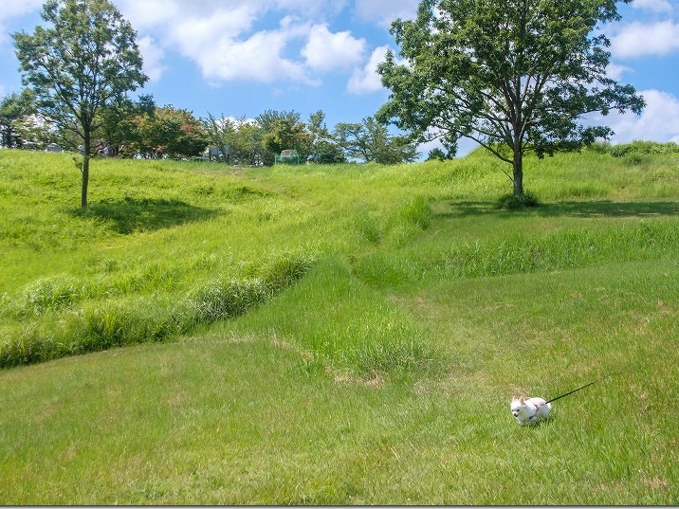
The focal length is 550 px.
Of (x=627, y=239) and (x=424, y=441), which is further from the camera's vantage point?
(x=627, y=239)

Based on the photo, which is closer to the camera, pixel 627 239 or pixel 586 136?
pixel 627 239

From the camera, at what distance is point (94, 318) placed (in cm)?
1239

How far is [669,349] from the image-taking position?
6.96 metres

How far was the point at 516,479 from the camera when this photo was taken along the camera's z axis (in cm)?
438

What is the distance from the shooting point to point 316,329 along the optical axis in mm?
10546

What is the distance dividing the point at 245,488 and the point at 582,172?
101ft

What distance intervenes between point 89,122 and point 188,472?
2587 cm

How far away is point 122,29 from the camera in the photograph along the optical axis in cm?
2646

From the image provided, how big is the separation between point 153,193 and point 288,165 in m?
18.4

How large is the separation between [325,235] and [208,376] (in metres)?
11.3

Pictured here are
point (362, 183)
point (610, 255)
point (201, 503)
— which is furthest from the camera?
point (362, 183)

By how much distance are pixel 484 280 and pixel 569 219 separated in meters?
6.96

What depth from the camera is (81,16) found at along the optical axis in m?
25.4

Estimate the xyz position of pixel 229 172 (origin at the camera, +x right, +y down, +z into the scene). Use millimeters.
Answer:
(-8676, -6453, 43558)

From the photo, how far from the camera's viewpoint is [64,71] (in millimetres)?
25561

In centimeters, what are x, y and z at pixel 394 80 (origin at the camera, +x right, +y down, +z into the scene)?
(217, -698, 2219)

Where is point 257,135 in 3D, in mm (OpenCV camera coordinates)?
(-9948, -14470, 66751)

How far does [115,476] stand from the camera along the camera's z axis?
513 cm

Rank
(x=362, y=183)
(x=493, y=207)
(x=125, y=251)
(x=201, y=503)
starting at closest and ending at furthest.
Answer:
(x=201, y=503), (x=125, y=251), (x=493, y=207), (x=362, y=183)

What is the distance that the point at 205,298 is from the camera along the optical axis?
13.4 metres

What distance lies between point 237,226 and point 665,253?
15723 mm
